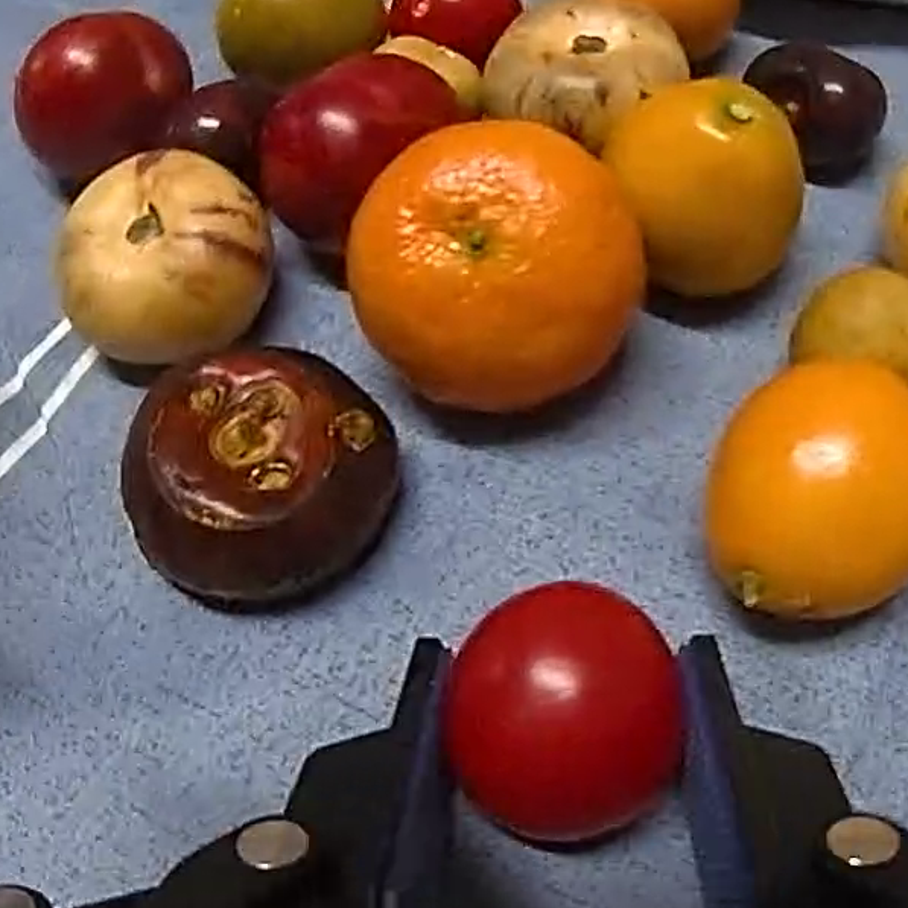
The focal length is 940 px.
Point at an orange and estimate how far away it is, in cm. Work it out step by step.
Position in the image: (495, 250)
Opposite edges: (395, 158), (597, 371)
Span in pixels = sqrt((597 - 395)^2 + (371 - 158)^2) = 294 px
True span ≈ 4.4 cm
Depth = focal length * true span / span in pixels = 940 * 4.4 / 294 = 14.1 cm
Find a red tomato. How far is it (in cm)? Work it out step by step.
Position in the image: (563, 711)
Opposite edges: (443, 712), (682, 712)
Span in pixels = 682 - 443 = 239 px
True span ≈ 2.8 cm
Depth = focal length * true span / span in pixels = 940 * 2.8 / 239 = 11.0 cm
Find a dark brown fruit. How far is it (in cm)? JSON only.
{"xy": [259, 470], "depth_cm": 12.9}
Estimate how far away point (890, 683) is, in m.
0.129
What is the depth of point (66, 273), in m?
0.147
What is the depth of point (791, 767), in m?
0.091
